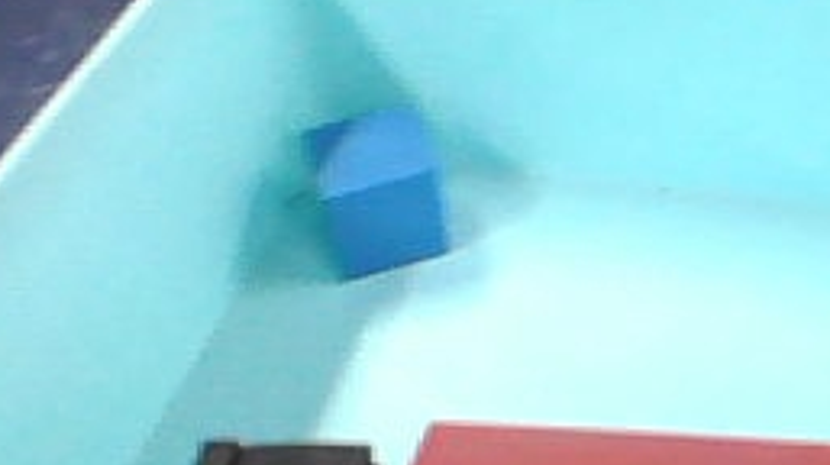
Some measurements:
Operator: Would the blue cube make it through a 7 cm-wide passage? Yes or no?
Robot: yes
